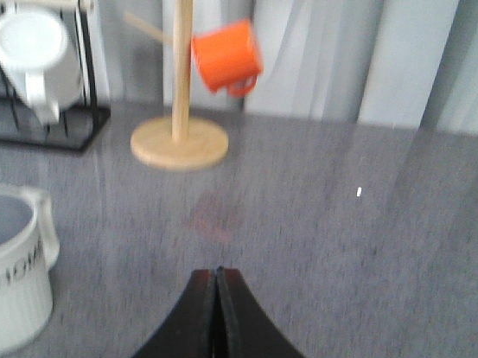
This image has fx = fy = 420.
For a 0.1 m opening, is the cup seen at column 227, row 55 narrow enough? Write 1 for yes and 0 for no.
1

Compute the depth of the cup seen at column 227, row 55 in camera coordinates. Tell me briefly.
The range from the camera to the cup seen at column 227, row 55 is 492 mm.

